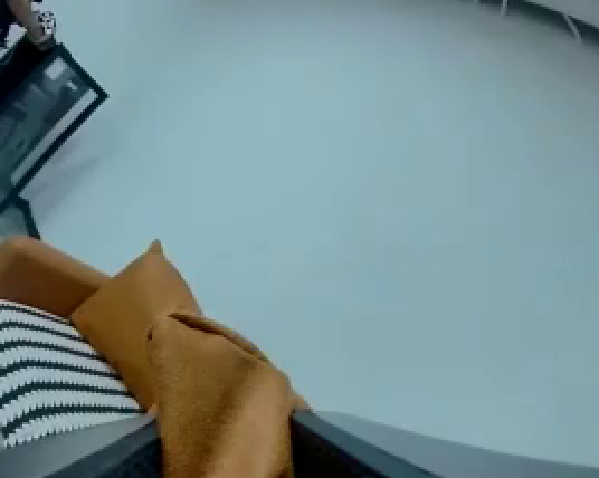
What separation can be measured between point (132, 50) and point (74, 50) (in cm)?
41.5

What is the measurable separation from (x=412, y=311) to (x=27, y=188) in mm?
2490

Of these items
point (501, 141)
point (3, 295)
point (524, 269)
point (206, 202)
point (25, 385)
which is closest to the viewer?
point (25, 385)

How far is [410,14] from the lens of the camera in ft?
5.193

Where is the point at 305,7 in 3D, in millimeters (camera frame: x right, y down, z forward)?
(79, -1400, 1853)

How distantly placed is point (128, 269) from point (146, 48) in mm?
1999

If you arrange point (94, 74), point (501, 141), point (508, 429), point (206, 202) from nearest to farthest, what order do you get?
point (508, 429) → point (501, 141) → point (206, 202) → point (94, 74)

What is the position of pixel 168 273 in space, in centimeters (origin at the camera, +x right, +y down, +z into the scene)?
(-38.4, 10.3, 94.5)

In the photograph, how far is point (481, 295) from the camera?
985 millimetres

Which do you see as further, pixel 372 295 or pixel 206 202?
pixel 206 202

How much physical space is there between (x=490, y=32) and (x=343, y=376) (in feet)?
5.324

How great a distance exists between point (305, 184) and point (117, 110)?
154.7 centimetres

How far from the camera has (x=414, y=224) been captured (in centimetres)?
113.5

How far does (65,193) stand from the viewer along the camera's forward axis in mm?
1781

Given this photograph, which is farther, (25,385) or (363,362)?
(363,362)

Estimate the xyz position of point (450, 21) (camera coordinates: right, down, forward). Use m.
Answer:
(0.772, -1.056, 1.490)

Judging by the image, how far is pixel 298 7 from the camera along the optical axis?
6.144ft

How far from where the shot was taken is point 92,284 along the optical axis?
890 millimetres

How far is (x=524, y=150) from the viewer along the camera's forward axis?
1.131 m

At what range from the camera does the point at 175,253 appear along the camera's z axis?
1345mm

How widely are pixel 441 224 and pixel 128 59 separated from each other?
2.275 metres

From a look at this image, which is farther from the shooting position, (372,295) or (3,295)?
(372,295)

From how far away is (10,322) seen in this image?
2.093ft
